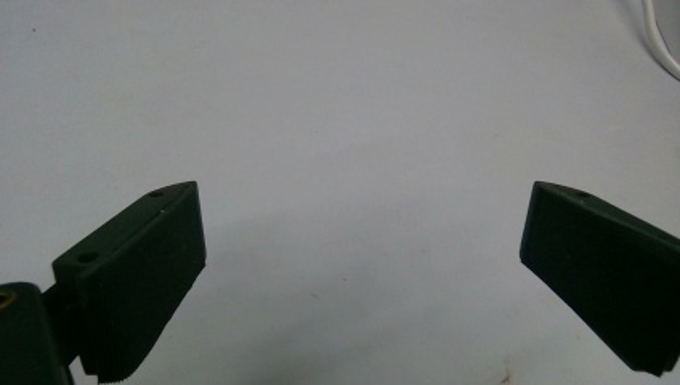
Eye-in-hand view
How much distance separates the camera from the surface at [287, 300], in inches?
5.6 inches
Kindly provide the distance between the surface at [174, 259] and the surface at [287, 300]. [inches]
2.7 inches
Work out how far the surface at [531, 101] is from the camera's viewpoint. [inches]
9.0 inches
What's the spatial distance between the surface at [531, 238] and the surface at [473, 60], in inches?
7.4 inches
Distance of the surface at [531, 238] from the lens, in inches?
3.8 inches
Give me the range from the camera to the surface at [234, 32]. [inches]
9.2 inches
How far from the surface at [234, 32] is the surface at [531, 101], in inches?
8.0 inches
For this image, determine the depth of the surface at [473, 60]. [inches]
9.7 inches
